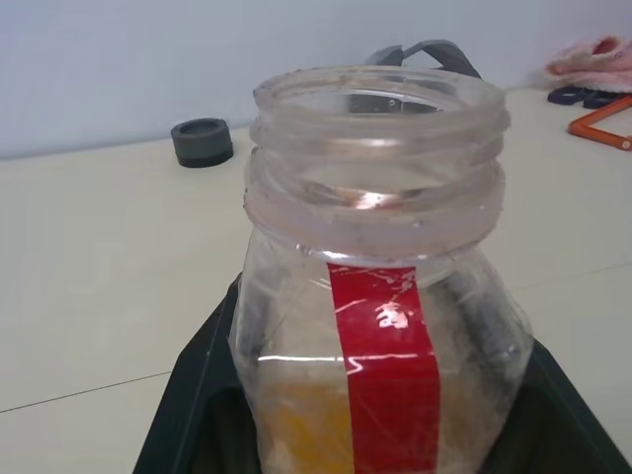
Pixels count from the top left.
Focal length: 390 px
(1) Which is closer to where the photo was taken from, point (605,128) or point (344,51)?
Solution: Point (605,128)
(2) what is distance between point (183,127) and point (182,144)
Measure in centimeters.
Solution: 3 cm
(3) I'd like the distance from the camera to point (614,274). Measure in centimeters.
Solution: 24 cm
(4) Depth estimate for point (607,126), please. Measure in centimeters.
Solution: 42 cm
(5) What's the camera-distance offset of point (183,127) beyond point (261,432) in centimeters?
Solution: 37 cm
(6) Range to point (182,144) in centimeters?
Solution: 41 cm
